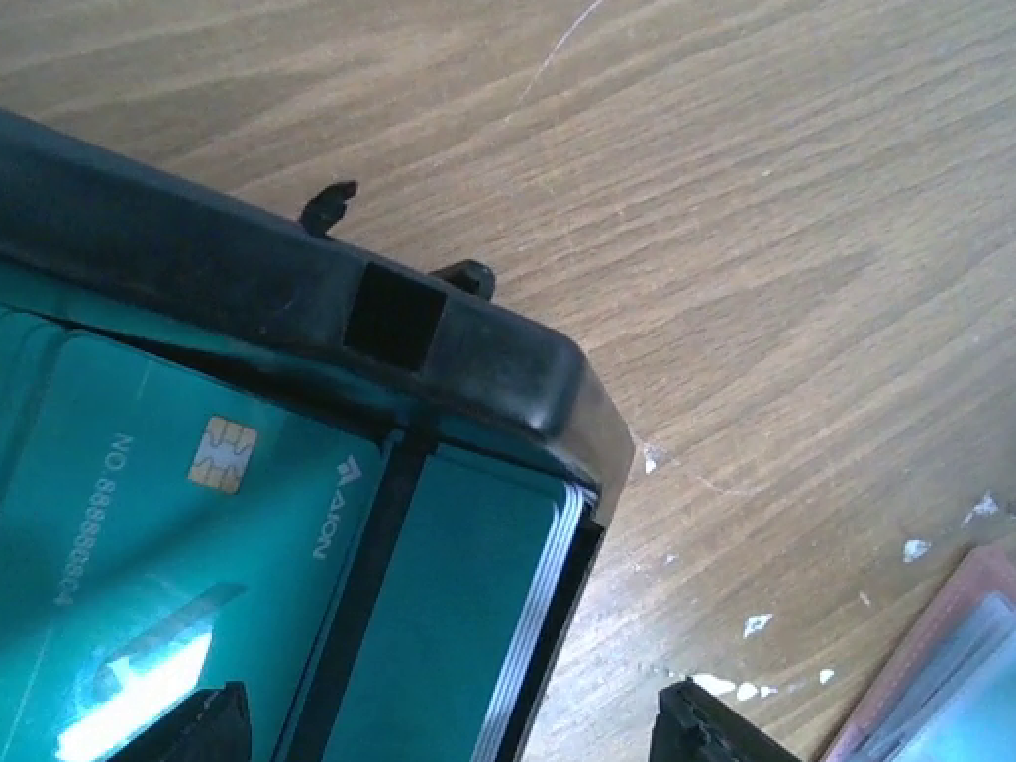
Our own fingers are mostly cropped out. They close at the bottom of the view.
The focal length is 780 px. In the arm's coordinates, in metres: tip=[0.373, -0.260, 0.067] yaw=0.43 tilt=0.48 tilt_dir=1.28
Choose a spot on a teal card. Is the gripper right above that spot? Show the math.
Teal card: at (109, 567)
Spot straight below the gripper: (380, 648)
Gap right in the image ≈ -0.041 m
Gap up in the image ≈ 0.016 m
Image right, in the arm's axes = (cos(yaw), sin(yaw)) = (cos(0.43), sin(0.43)) = (0.909, 0.417)
Image up, in the arm's axes = (-sin(yaw), cos(yaw)) = (-0.417, 0.909)
Move = gap right * image right + gap up * image up = -0.041 * (0.909, 0.417) + 0.016 * (-0.417, 0.909) = (-0.044, -0.003) m
Target = tip + move = (0.373, -0.260) + (-0.044, -0.003) = (0.329, -0.263) m
Distance to move = sqrt((-0.044)^2 + (-0.003)^2) = 0.044 m
Lined up (within 0.02 m)? 0.044 >= 0.02, so no
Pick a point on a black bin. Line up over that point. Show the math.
Black bin: at (466, 359)
Spot straight below the gripper: (380, 648)
Gap right in the image ≈ -0.007 m (as if seen from straight overhead; perspective puts the point's pixel right of the landing spot)
Gap up in the image ≈ 0.045 m
Image right, in the arm's axes = (cos(yaw), sin(yaw)) = (cos(0.43), sin(0.43)) = (0.909, 0.417)
Image up, in the arm's axes = (-sin(yaw), cos(yaw)) = (-0.417, 0.909)
Move = gap right * image right + gap up * image up = -0.007 * (0.909, 0.417) + 0.045 * (-0.417, 0.909) = (-0.025, 0.038) m
Target = tip + move = (0.373, -0.260) + (-0.025, 0.038) = (0.348, -0.222) m
Distance to move = sqrt((-0.025)^2 + 0.038^2) = 0.045 m
Lined up to begin with (within 0.02 m)? 0.045 >= 0.02, so no
